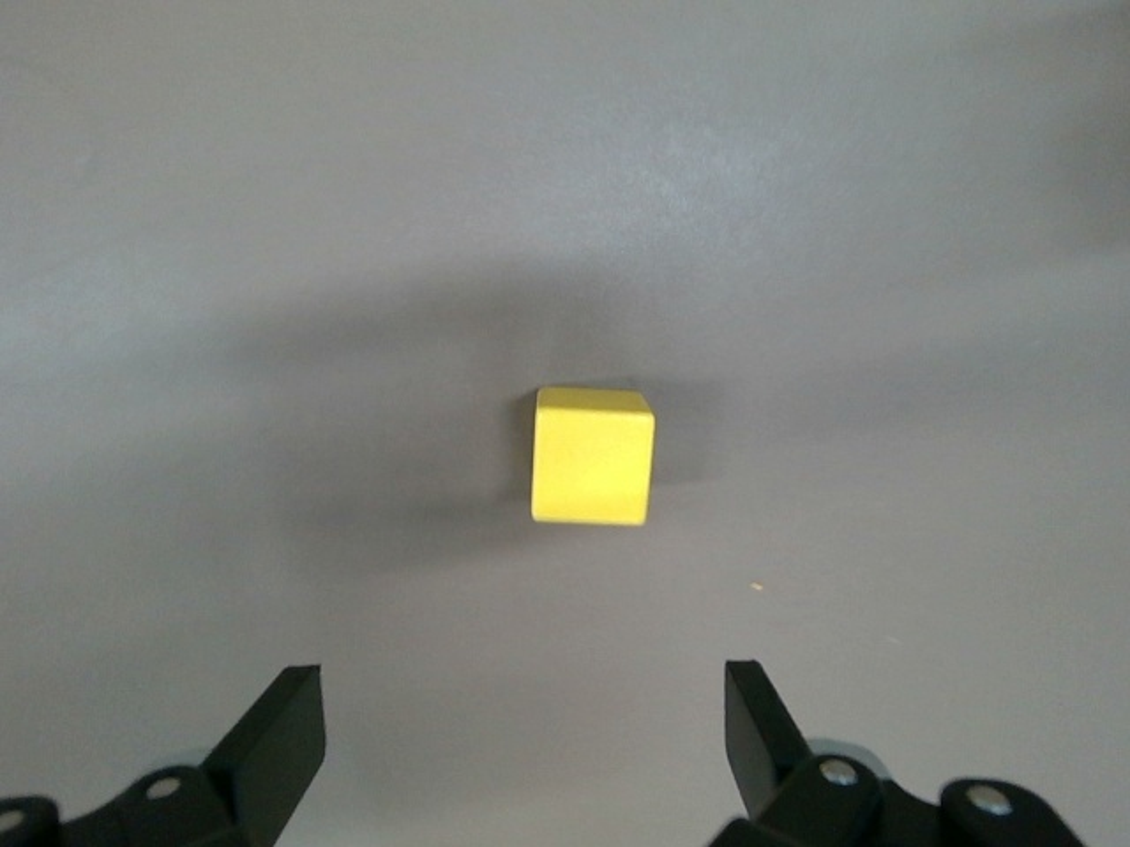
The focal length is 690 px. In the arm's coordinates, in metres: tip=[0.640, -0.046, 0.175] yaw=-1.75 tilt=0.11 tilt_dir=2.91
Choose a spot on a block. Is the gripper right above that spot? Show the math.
Block: at (594, 456)
Spot straight below the gripper: (542, 499)
Error right in the image ≈ 0.022 m
Error up in the image ≈ 0.018 m
Image right, in the arm's axes = (cos(yaw), sin(yaw)) = (cos(-1.75), sin(-1.75)) = (-0.178, -0.984)
Image up, in the arm's axes = (-sin(yaw), cos(yaw)) = (0.984, -0.178)
Move = error right · image right + error up · image up = 0.022 · (-0.178, -0.984) + 0.018 · (0.984, -0.178) = (0.014, -0.025) m
Goal = tip + move = (0.640, -0.046) + (0.014, -0.025) = (0.654, -0.071) m
Distance to move = √(0.014² + (-0.025)²) = 0.029 m
Lined up (within 0.02 m)? 0.029 ≥ 0.02, so no
